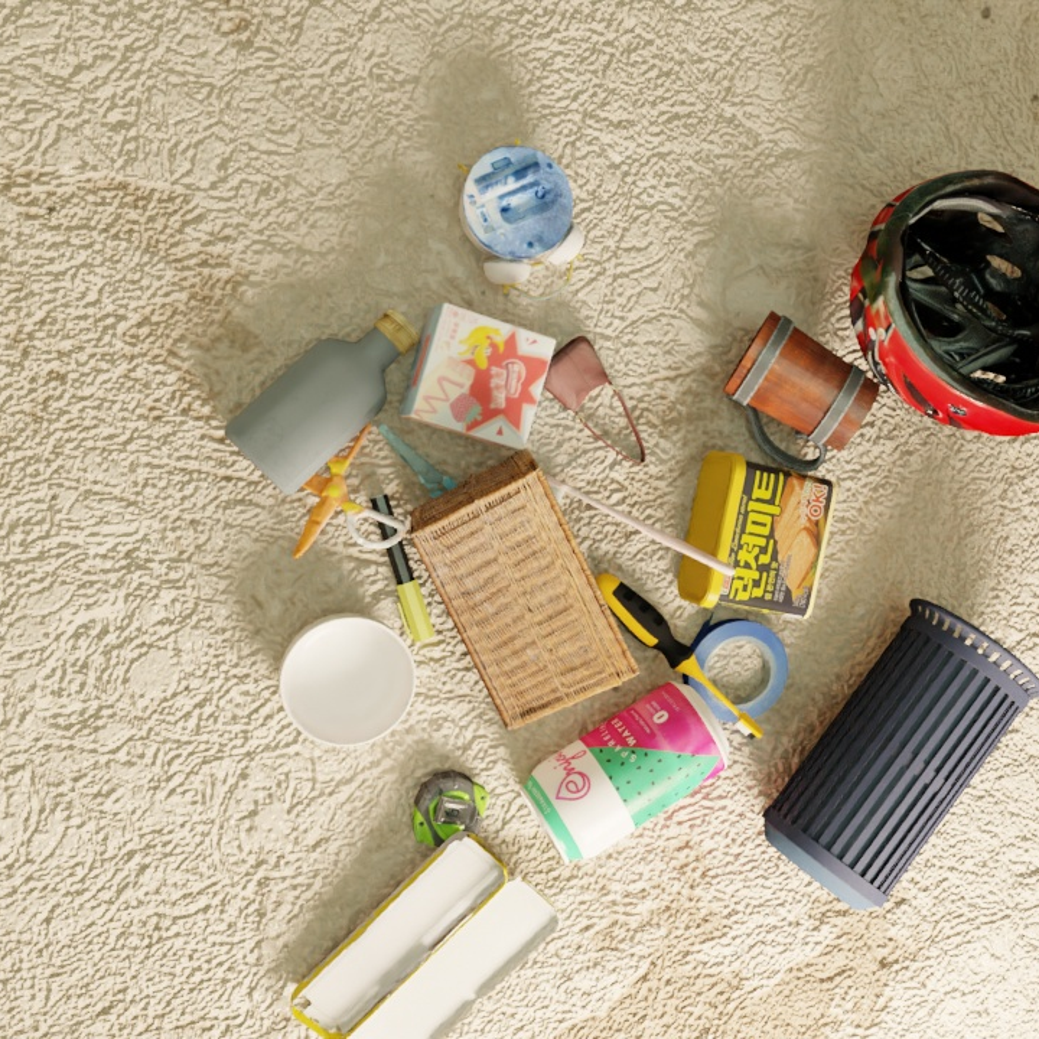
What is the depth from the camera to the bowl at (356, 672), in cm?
105.1
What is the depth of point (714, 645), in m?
1.16
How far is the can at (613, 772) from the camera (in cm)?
110.9
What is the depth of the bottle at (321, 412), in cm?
102.9
